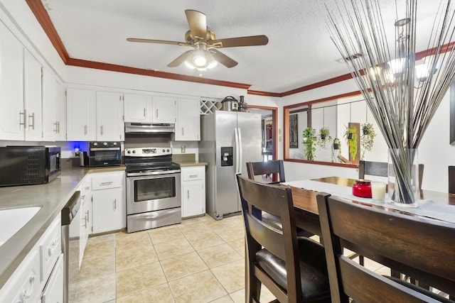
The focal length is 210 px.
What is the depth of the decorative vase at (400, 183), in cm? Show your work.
Opposite edges: (404, 150), (403, 206)
Real size ~ 30.4 cm
Apparent size = sqrt((404 - 403)**2 + (206 - 150)**2) = 56 px
Depth = focal length * real size / apparent size = 210 * 30.4 / 56 = 114.0 cm
